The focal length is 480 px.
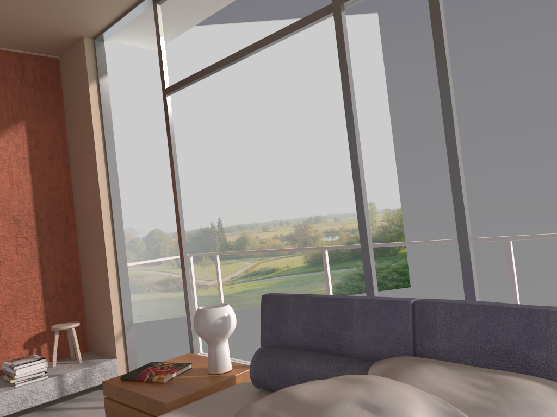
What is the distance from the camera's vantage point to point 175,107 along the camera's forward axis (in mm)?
21198

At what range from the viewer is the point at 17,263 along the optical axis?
4.29m

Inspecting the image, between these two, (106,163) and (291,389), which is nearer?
(291,389)

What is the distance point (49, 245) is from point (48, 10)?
2.06 metres

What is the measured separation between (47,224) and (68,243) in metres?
0.26

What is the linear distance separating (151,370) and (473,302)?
5.70 feet

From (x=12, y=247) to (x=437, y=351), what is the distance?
12.8 ft

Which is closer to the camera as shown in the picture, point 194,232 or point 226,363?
point 226,363

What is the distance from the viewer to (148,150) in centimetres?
2102

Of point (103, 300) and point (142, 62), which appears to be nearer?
point (103, 300)

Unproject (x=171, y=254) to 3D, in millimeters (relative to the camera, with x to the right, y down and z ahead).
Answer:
(-4664, 1995, 20941)

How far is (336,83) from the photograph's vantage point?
71.9 ft

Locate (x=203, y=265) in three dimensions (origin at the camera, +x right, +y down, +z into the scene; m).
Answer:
(-3.26, 2.48, 21.04)

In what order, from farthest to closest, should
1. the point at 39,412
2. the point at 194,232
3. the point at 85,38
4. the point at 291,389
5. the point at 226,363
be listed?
the point at 194,232
the point at 85,38
the point at 39,412
the point at 226,363
the point at 291,389

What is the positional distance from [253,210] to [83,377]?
17.4 meters

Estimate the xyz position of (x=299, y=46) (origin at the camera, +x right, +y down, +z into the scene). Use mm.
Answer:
(972, -7319, 21816)

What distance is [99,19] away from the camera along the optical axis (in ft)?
13.2

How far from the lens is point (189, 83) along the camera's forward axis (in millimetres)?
3474

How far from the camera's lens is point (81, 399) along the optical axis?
407 cm

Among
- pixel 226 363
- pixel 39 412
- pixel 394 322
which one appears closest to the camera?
pixel 394 322

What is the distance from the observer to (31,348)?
4.30m

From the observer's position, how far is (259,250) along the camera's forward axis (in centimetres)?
413

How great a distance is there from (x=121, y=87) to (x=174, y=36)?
17.9m
